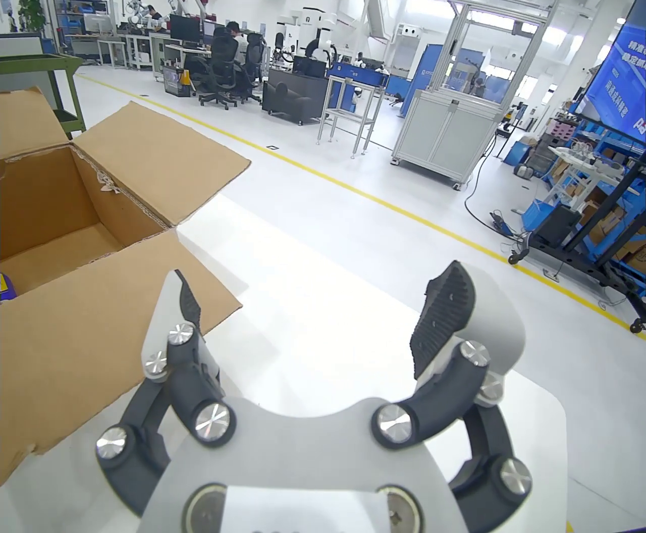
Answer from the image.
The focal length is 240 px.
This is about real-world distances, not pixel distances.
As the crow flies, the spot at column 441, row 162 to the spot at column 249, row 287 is 319 cm.
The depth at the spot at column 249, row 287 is 42 cm.
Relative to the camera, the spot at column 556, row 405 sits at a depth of 34 cm.
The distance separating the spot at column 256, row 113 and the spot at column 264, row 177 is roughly 253 cm.
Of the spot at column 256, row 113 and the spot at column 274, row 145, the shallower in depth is the spot at column 274, row 145.
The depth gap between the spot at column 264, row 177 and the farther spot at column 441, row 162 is 66 cm.
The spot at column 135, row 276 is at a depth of 21 cm.
